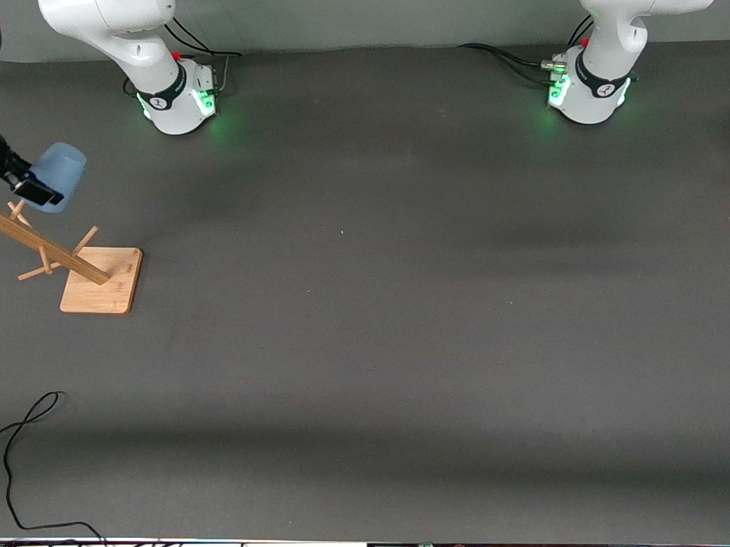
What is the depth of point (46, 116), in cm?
131.0
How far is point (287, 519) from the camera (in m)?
0.95
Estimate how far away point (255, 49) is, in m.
1.35
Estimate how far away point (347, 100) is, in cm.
127.0
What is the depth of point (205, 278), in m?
1.13
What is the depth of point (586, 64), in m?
1.11
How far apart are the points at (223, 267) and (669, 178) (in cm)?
106.1
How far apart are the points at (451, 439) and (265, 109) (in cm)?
92.2
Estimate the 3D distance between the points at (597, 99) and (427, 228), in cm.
49.2
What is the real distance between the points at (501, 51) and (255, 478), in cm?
118.5
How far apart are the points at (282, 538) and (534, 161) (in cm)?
99.0
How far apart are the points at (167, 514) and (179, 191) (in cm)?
71.6
